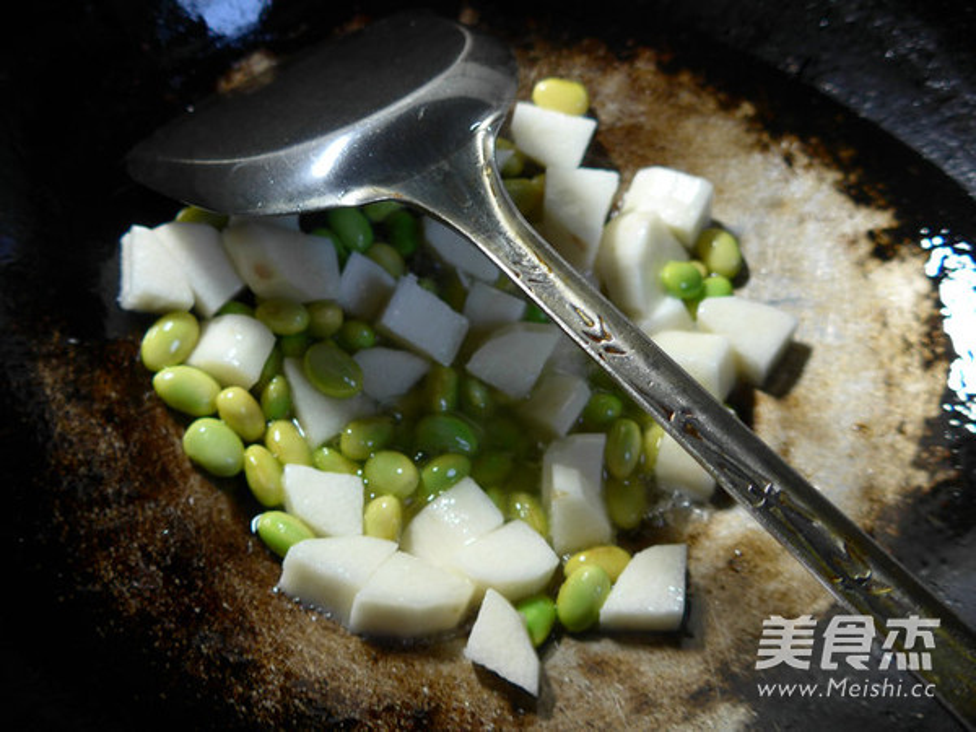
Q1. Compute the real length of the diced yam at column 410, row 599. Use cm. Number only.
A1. 2.5

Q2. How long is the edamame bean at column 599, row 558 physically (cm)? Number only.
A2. 1.4

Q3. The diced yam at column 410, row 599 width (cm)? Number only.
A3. 1.7

